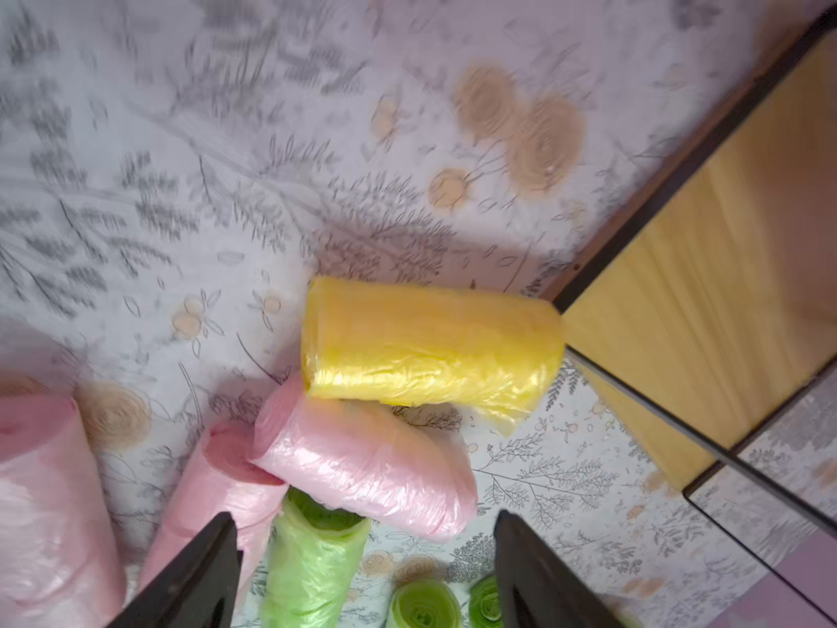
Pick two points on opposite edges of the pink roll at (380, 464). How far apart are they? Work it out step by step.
True size ≈ 14.0 cm
Endpoints: (256, 420), (477, 499)
Size in pixels = √((477 - 256)² + (499 - 420)²) = 235 px
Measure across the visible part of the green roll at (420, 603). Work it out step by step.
True size ≈ 5.9 cm
Endpoints: (390, 603), (458, 603)
Size in pixels = 458 - 390 = 68 px
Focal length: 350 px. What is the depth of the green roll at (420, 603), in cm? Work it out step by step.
Depth = focal length · true size / size in pixels = 350 · 5.9 / 68 = 30.4 cm
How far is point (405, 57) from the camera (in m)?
0.153
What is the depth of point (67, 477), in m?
0.158
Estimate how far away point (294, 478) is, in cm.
18.0
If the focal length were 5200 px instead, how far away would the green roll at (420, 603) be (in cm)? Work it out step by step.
Depth = focal length · true size / size in pixels = 5200 · 5.9 / 68 = 451.2 cm
